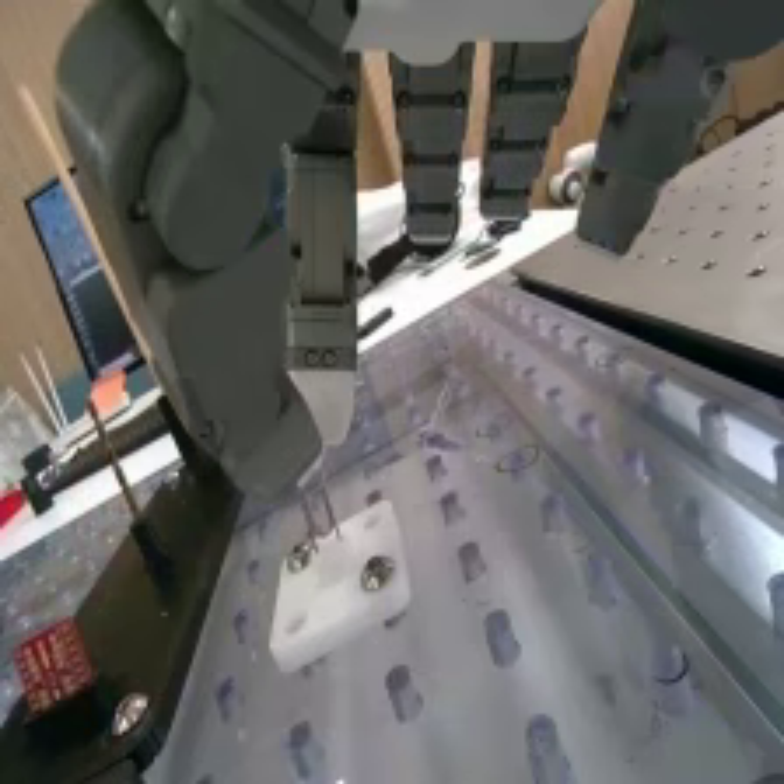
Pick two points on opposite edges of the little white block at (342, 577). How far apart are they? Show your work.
Physical span ≈ 4.0 cm
Edge pixels: (274, 616), (402, 544)
Span in pixels = √((402 − 274)² + (616 − 544)²) = 147 px
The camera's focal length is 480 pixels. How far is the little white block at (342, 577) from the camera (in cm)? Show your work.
Depth = focal length × physical span ÷ span in pixels = 480 × 4.0 ÷ 147 = 13.1 cm
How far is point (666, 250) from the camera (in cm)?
24.6
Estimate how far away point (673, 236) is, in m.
0.258
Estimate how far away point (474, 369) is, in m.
0.236
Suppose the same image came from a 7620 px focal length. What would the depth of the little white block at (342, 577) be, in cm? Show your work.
Depth = focal length × physical span ÷ span in pixels = 7620 × 4.0 ÷ 147 = 207.3 cm
